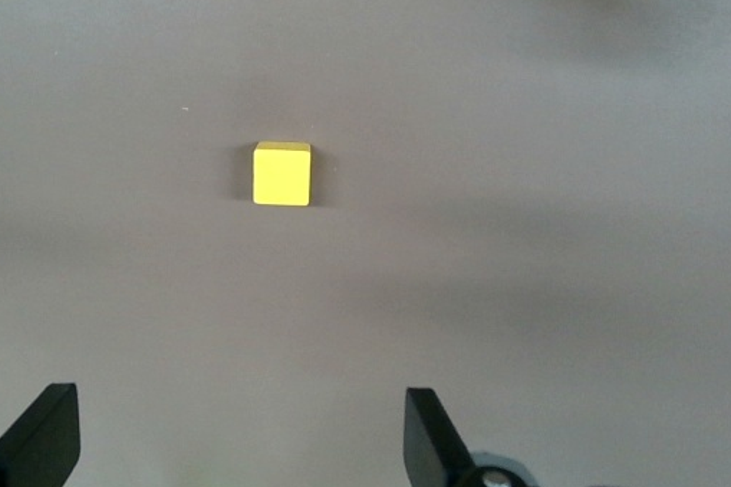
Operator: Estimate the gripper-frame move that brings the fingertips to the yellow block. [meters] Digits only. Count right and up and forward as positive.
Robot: 0.013, 0.054, 0.333
